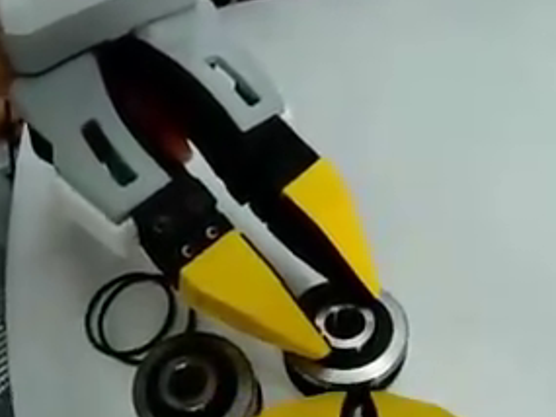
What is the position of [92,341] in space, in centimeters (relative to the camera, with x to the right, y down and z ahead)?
(-8.1, 5.6, 15.8)

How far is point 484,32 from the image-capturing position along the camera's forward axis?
0.40 meters

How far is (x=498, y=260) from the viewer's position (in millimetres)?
164

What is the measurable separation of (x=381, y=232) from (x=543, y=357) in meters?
0.09

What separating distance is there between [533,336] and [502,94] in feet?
0.71

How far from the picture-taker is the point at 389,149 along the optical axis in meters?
0.24

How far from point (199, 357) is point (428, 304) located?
0.09 m

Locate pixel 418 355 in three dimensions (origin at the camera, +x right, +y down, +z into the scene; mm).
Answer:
(49, 55, 138)

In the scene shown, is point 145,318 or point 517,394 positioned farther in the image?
point 145,318

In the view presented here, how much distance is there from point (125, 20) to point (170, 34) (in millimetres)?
21

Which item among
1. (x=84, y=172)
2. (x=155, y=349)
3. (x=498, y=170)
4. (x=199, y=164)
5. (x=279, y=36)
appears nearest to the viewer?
(x=84, y=172)

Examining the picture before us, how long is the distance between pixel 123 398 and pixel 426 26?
0.46m

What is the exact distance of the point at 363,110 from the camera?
275 millimetres

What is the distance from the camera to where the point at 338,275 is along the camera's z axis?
0.14m

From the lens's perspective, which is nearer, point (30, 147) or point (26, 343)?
point (26, 343)

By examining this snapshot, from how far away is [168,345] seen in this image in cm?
13.5

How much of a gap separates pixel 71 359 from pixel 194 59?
13.0 centimetres

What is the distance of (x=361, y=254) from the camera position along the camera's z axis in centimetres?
13.4

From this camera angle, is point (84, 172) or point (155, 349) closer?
point (84, 172)

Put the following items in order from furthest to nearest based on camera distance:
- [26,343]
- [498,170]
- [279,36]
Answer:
[279,36]
[498,170]
[26,343]

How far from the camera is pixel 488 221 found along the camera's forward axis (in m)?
0.18

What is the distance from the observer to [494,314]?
144mm

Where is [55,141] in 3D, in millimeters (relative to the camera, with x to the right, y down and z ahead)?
(-68, -19, 111)
